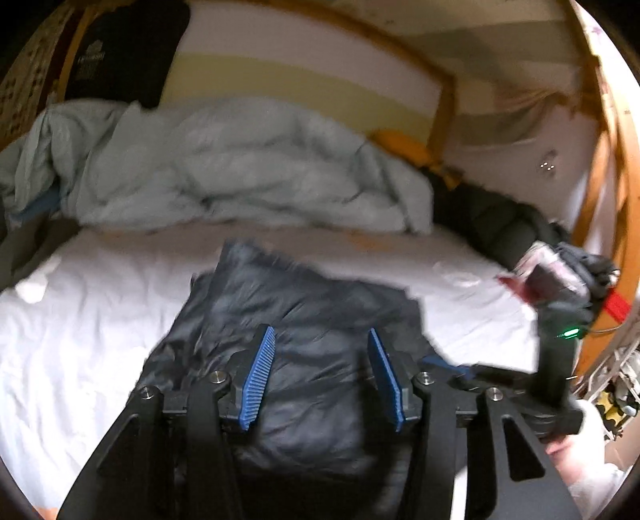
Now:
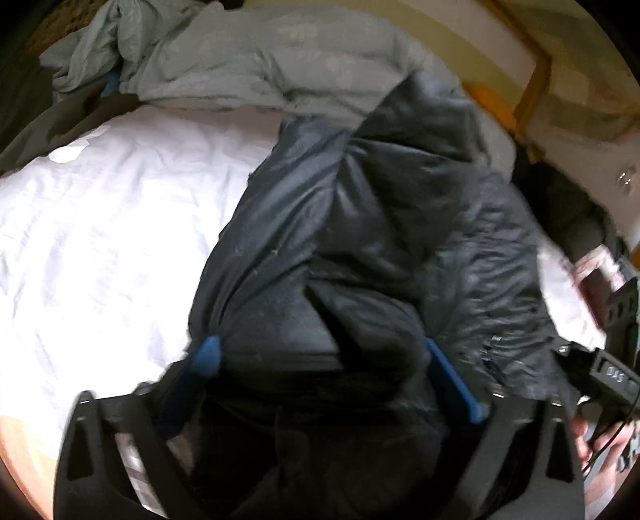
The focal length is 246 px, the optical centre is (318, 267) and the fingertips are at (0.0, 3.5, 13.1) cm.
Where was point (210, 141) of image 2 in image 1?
[144, 277]
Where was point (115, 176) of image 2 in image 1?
[80, 326]
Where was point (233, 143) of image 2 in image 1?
[161, 275]
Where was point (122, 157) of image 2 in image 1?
[79, 304]
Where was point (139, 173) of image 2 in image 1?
[97, 323]
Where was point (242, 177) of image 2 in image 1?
[172, 314]
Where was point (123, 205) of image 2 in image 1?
[94, 355]
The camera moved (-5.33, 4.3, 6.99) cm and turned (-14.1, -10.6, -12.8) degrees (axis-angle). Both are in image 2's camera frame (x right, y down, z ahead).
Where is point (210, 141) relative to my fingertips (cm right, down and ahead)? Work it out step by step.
Match in image 1: (144, 277)
Lens distortion: too large to triangulate
Estimated depth: about 25.2 cm
Right of the camera: about -13.2 cm
Down from the camera: about -15.4 cm
From the fingertips = (right, down, depth) - fingertips = (-13.2, -15.4, 25.2) - (0.0, 3.5, 13.1) = (-13.2, -18.9, 12.1) cm
Between the fingers? no
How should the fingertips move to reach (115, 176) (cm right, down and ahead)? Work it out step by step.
Match in image 1: (80, 326)
Lens distortion: too large to triangulate
Estimated depth: about 16.1 cm
Right of the camera: about -19.1 cm
Down from the camera: about -8.5 cm
From the fingertips = (right, down, depth) - fingertips = (-19.1, -8.5, 16.1) - (0.0, 3.5, 13.1) = (-19.1, -12.0, 3.0) cm
Between the fingers? no
